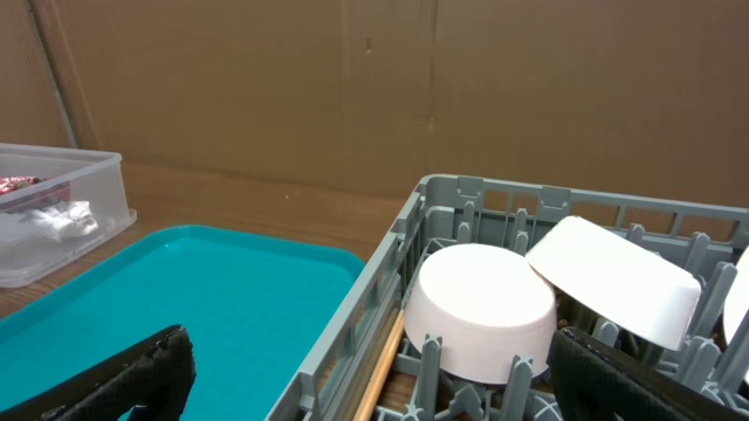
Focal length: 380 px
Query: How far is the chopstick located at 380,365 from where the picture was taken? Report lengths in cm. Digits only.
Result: 28.4
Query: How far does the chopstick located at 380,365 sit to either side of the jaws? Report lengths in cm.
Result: right: 0.6
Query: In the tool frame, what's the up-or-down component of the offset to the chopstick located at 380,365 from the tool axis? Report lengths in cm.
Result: down: 15.4
